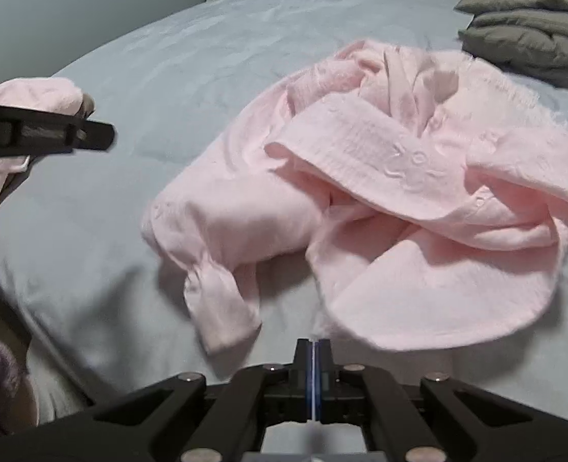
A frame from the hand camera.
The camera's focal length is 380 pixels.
**Question:** What's the depth to the point at (x=96, y=64)? A rough figure will do.
**Answer:** From the viewpoint of this photo, the point at (x=96, y=64) is 76 cm away.

**Question:** Does the point at (x=176, y=18) or the point at (x=302, y=56) sit farther from the camera?
**Answer:** Out of the point at (x=176, y=18) and the point at (x=302, y=56), the one further from the camera is the point at (x=176, y=18).

**Question:** What's the distance to the point at (x=237, y=81) from the camera position? A rough figure will do.
**Answer:** The scene depth at the point at (x=237, y=81) is 54 cm.

**Question:** how much farther is the point at (x=291, y=282) compared to the point at (x=173, y=436)
A rough figure will do.
**Answer:** From the viewpoint, the point at (x=291, y=282) is farther than the point at (x=173, y=436) by approximately 21 cm.

**Question:** What's the distance from my viewpoint to the point at (x=176, y=123)? A rough figure will do.
**Answer:** The point at (x=176, y=123) is at a depth of 47 cm.

